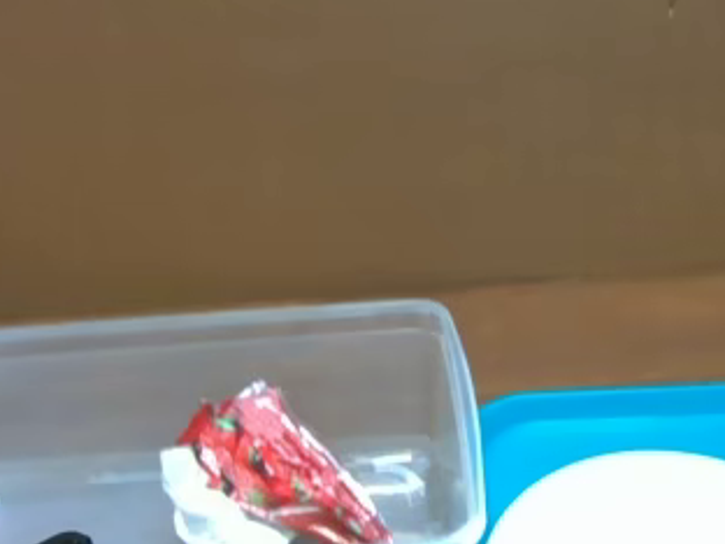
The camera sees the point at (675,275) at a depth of 63.8 centimetres.
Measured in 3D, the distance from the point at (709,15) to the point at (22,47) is 51.2 centimetres.
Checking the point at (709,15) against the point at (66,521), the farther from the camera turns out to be the point at (709,15).
